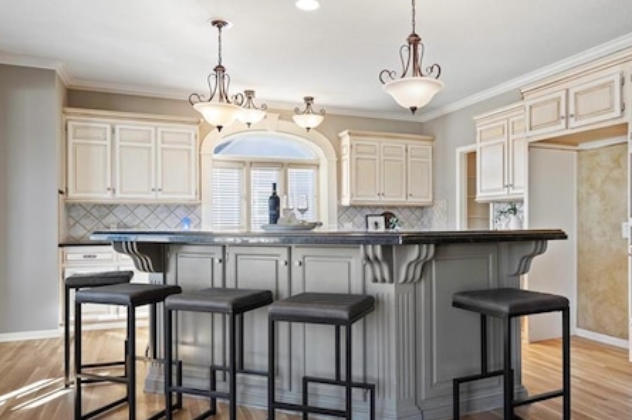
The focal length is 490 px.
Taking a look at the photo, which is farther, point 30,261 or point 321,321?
point 30,261

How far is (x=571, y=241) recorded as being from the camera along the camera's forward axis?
4771mm

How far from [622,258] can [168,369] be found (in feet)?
13.1

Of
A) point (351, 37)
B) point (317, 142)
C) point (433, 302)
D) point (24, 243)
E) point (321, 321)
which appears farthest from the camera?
point (317, 142)

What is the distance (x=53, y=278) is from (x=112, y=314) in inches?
27.1

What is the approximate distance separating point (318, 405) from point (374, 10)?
109 inches

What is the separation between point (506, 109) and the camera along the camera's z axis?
5053mm

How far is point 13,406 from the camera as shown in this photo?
3172 millimetres

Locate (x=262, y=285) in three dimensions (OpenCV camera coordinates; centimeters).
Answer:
(-33, 47, 304)

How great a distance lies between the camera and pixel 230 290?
2.82 m

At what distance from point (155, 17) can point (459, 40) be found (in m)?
2.51

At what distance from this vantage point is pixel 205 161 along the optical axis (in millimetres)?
6137

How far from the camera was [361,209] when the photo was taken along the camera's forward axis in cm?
687

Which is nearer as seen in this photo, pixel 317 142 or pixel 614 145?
pixel 614 145

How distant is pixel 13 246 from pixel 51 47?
1935 millimetres

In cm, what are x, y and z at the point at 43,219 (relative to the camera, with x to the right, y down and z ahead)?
(-268, 9, 503)

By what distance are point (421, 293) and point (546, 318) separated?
103 inches

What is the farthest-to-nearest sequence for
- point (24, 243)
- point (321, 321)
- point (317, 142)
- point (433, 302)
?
point (317, 142) → point (24, 243) → point (433, 302) → point (321, 321)

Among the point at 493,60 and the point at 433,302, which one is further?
the point at 493,60

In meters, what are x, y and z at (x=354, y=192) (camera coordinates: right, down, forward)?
(0.52, -0.24, 6.48)

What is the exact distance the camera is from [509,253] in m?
2.94

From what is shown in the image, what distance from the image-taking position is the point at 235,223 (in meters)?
6.46

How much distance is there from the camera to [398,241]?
7.63ft
